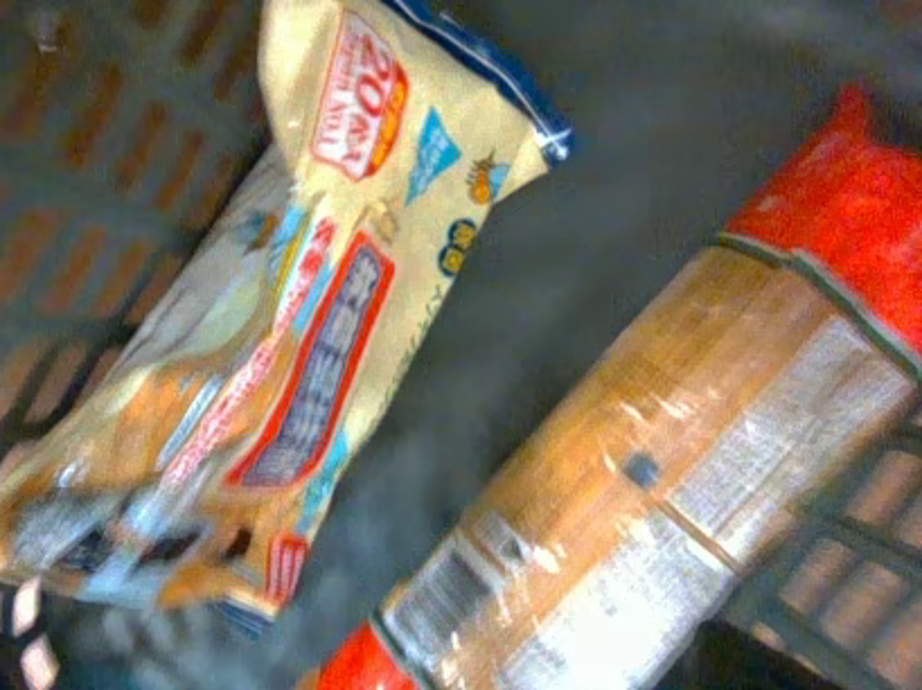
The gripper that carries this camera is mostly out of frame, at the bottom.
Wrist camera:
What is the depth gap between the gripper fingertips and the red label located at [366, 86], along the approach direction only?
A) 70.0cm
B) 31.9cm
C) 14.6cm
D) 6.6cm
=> C
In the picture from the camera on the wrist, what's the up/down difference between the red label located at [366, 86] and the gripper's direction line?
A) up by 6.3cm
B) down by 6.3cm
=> A
